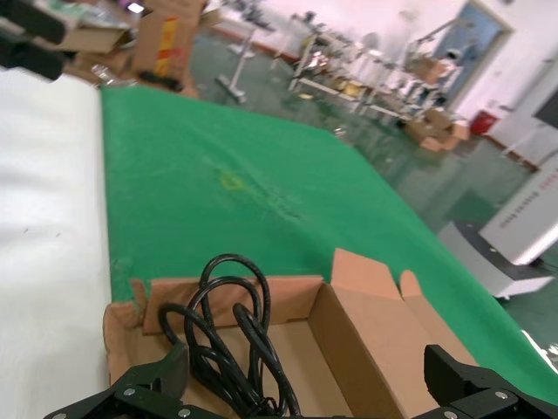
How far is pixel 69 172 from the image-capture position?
40.6 centimetres

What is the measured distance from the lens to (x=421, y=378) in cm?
33.6

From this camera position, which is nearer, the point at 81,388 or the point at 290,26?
the point at 81,388

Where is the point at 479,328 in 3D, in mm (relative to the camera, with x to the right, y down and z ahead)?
(290, 171, 496)

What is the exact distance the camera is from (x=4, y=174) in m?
0.364

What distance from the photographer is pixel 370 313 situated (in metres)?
0.367

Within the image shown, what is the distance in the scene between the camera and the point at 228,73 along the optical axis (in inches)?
154.16

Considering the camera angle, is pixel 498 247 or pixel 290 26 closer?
pixel 498 247

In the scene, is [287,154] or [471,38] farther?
[471,38]

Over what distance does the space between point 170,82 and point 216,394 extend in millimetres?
1571

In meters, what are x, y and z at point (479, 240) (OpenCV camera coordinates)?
(1.229, 0.179, 2.103)

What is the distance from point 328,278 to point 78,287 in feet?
0.906

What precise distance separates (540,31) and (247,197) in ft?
22.107

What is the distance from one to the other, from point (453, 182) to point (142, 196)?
159.39 inches

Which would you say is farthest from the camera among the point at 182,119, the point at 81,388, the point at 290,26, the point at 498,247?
the point at 290,26

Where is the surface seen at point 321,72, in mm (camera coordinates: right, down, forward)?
(555, -1918, 4684)

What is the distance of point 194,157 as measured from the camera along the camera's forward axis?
538 millimetres

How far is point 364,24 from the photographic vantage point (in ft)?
14.878

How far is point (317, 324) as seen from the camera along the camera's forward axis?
35.6 cm

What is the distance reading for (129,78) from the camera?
1.450m

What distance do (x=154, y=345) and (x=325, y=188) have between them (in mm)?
442

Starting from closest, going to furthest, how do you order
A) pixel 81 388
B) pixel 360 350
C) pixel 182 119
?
1. pixel 81 388
2. pixel 360 350
3. pixel 182 119

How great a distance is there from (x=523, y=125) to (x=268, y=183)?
6.655 m
